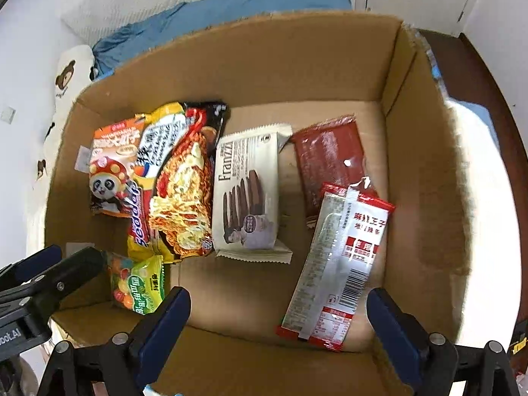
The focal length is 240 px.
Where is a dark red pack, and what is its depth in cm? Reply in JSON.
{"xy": [329, 156], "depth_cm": 18.8}
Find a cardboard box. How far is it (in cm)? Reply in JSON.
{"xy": [424, 179], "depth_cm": 12.3}
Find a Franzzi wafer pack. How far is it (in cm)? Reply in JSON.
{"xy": [249, 194], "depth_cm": 18.4}
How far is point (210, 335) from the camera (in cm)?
20.6
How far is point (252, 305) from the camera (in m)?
0.21
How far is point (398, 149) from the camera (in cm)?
16.1
